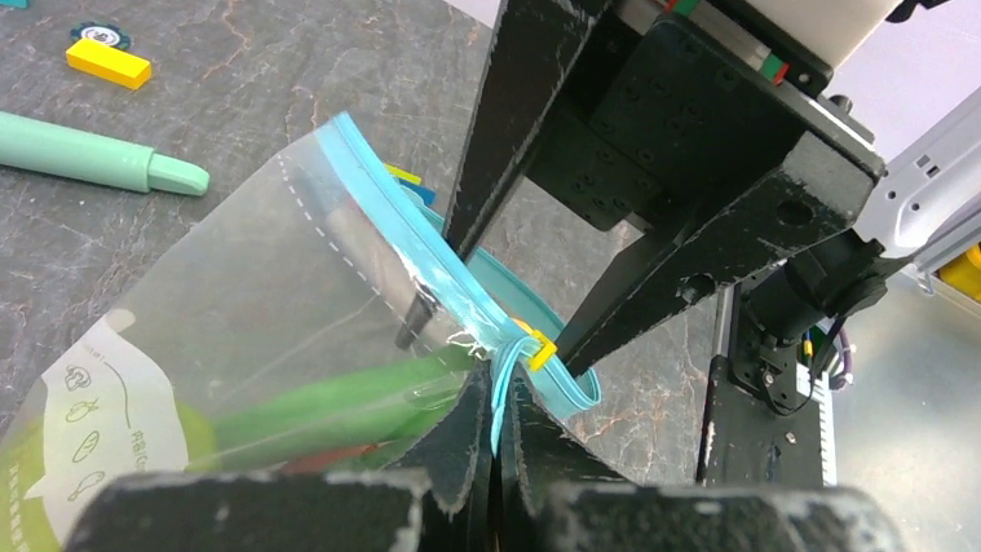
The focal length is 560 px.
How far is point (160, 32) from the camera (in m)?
0.495
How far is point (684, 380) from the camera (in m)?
0.489
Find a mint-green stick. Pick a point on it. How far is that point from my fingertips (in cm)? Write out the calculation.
Where the fingertips would meet: pixel (499, 373), depth ≈ 14.9 cm
Mint-green stick: pixel (0, 138), depth ≈ 34.9 cm
Ahead = object depth - fingertip depth = 34.9 - 14.9 = 20.0 cm
Right of the fingertips ≈ -31.7 cm
Down from the fingertips ≈ -12.2 cm
Distance = √(ahead² + right² + down²) = √(20.0² + (-31.7)² + (-12.2)²) = 39.4 cm
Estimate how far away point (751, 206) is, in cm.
12.8
